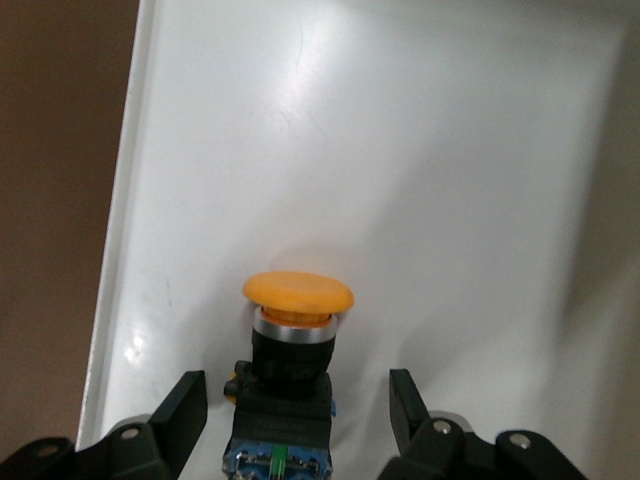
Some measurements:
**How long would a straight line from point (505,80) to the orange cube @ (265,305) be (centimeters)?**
orange cube not visible

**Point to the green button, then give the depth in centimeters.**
no green button visible

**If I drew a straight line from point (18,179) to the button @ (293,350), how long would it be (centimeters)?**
about 36.9 cm

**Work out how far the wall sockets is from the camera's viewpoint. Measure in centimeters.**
not in frame

